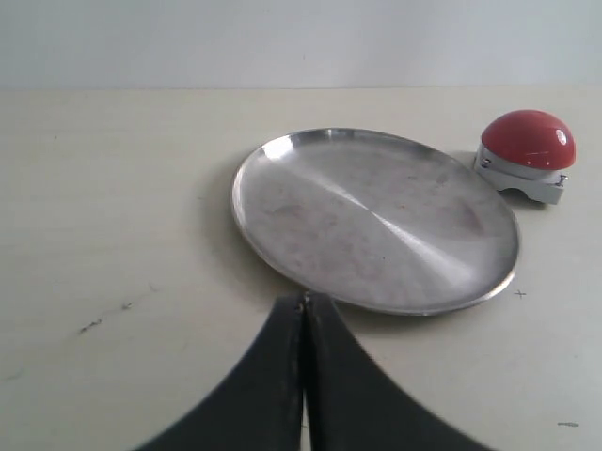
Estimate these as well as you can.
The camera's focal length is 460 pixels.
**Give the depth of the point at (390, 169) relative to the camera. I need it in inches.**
I'd say 19.2 in.

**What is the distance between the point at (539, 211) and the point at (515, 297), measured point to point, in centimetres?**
13.6 cm or so.

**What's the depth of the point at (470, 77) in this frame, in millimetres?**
I'd say 695 mm.

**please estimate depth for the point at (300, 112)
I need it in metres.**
Close to 0.578 m.

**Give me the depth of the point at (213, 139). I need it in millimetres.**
505 mm.

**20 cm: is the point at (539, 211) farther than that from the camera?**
Yes.

